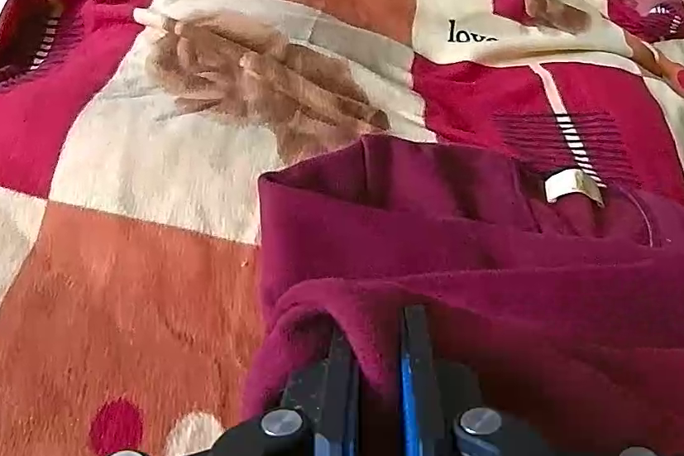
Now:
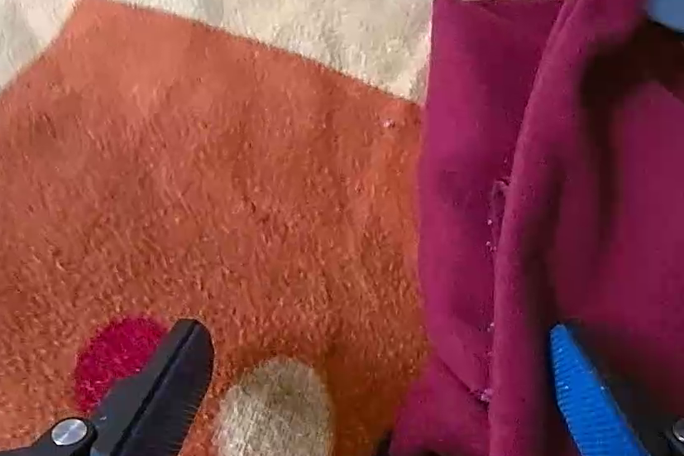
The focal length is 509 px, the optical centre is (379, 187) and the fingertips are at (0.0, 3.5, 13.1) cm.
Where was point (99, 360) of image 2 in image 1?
[101, 425]
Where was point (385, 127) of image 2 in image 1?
[242, 266]
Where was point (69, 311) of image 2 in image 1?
[81, 401]
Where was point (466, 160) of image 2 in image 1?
[279, 289]
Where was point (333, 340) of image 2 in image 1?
[224, 398]
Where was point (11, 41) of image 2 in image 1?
[11, 240]
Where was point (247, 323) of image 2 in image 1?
[177, 394]
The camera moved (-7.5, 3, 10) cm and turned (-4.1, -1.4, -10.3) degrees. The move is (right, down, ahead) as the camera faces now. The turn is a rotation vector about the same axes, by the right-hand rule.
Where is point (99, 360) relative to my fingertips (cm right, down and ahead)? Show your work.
Same point in image 1: (101, 425)
Lens distortion: too large to triangulate
Depth ≈ 11.1 cm
Right of the camera ≈ -7.2 cm
Down from the camera ≈ 4.4 cm
Offset = (right, down, depth) - fingertips = (-7.2, 4.4, 11.1) - (0.0, 3.5, 13.1) = (-7.2, 0.9, -2.0) cm
Is that point where the fingertips would close? no
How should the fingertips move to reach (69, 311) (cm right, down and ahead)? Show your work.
Same point in image 1: (81, 401)
Lens distortion: too large to triangulate
Depth ≈ 11.4 cm
Right of the camera ≈ -8.2 cm
Down from the camera ≈ 3.3 cm
Offset = (right, down, depth) - fingertips = (-8.2, 3.3, 11.4) - (0.0, 3.5, 13.1) = (-8.2, -0.2, -1.7) cm
Is that point where the fingertips would close? no
